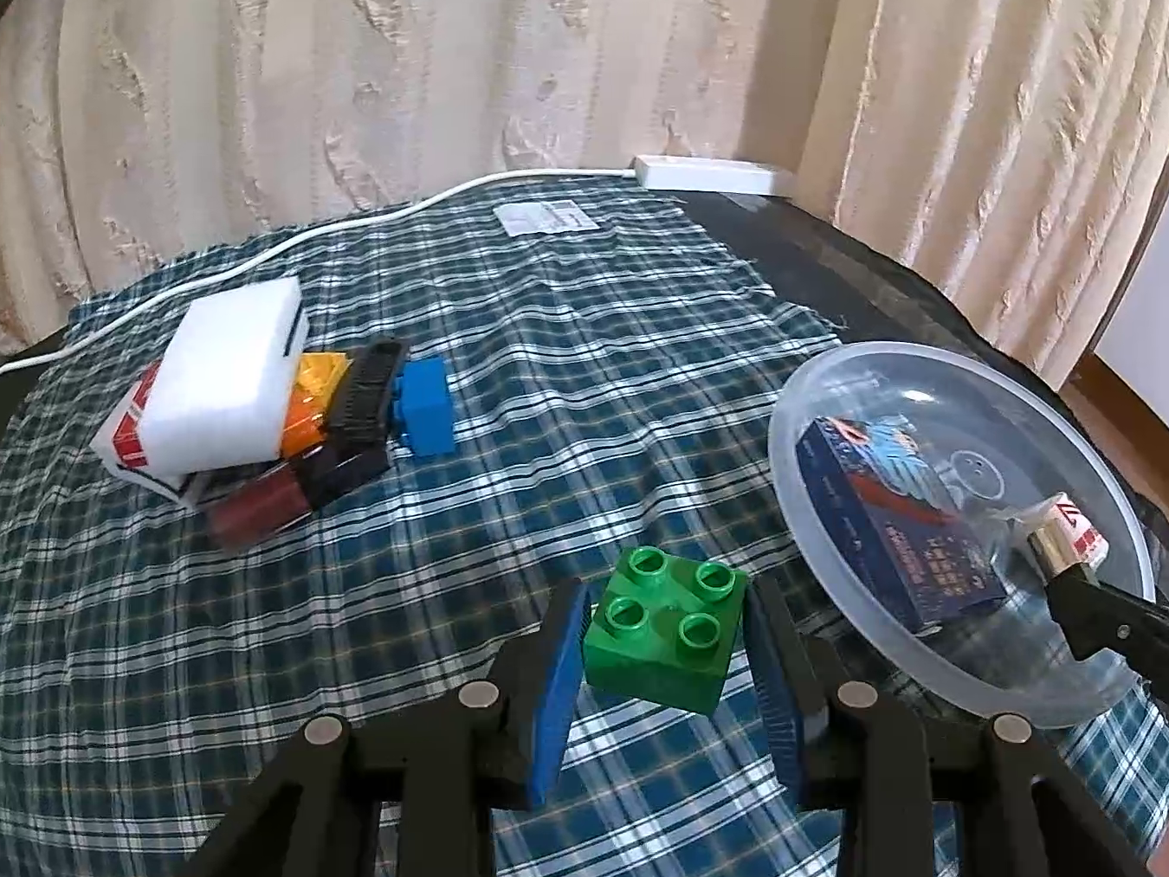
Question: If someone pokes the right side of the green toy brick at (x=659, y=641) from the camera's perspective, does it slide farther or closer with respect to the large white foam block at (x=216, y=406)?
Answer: closer

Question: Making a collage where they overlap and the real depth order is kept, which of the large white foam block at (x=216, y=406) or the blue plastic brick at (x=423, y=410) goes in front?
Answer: the large white foam block

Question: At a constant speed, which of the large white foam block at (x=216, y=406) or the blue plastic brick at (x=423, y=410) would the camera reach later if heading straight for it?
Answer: the blue plastic brick

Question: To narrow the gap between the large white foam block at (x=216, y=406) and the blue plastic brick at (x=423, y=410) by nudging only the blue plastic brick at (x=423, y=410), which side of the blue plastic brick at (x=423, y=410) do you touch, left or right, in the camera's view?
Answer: right

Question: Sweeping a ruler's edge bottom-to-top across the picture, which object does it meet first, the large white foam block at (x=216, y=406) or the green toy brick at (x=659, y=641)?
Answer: the green toy brick

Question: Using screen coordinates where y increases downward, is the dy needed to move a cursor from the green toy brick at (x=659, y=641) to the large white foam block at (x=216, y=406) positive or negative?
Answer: negative

